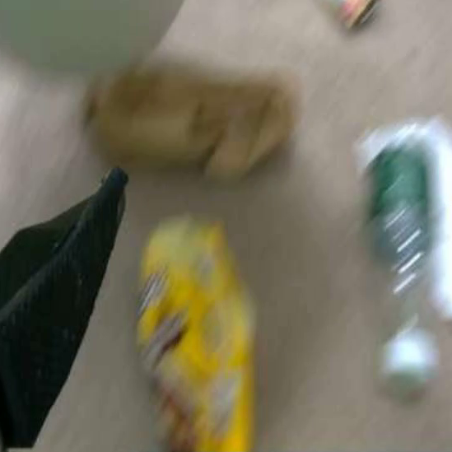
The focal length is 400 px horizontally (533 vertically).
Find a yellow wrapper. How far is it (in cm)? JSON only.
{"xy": [192, 379], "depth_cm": 26.2}
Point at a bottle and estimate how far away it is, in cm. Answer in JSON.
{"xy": [408, 267], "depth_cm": 34.1}
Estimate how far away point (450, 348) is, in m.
0.308
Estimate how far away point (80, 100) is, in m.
0.383
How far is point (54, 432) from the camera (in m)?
0.243
